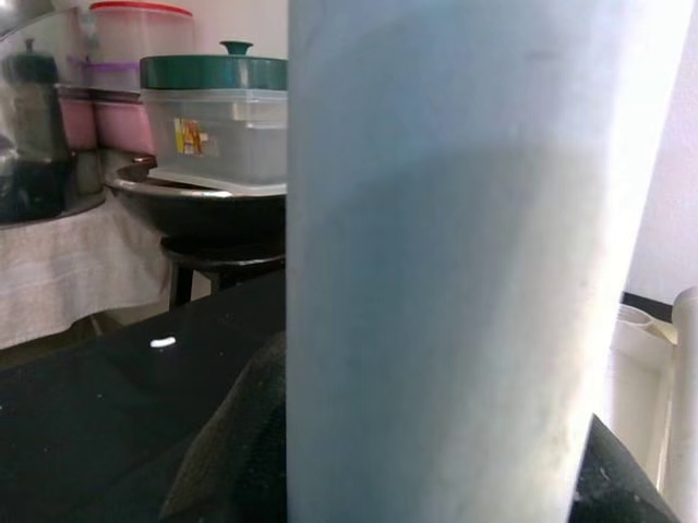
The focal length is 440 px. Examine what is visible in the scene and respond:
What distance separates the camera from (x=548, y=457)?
0.200 ft

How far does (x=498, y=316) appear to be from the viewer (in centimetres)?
5.6

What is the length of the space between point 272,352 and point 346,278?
2.2 cm

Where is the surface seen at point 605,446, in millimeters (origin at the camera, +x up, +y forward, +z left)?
(-28, 65, -38)

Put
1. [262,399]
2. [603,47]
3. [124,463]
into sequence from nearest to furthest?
[603,47] → [262,399] → [124,463]

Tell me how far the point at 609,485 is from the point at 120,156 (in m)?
0.87

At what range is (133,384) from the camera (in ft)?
0.96

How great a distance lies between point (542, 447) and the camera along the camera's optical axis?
6.1 centimetres

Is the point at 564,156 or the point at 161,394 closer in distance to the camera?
the point at 564,156

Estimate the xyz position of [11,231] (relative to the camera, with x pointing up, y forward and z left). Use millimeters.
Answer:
(40, 668, 514)

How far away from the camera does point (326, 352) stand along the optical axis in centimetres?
6.2

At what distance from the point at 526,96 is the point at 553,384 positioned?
3.7 centimetres

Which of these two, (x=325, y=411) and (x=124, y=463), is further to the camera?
(x=124, y=463)

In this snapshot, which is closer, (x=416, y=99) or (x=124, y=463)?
(x=416, y=99)

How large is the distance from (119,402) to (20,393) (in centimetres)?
6.9

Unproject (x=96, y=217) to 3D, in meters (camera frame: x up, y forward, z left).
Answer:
(0.069, 0.759, 0.437)

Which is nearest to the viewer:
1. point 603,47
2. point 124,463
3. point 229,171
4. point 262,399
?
point 603,47

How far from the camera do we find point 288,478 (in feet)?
0.21

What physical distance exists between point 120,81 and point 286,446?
0.85 metres

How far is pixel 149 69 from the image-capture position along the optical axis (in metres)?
0.63

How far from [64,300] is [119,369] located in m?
0.53

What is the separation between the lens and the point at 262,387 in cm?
6.7

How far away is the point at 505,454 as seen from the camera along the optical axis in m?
0.06
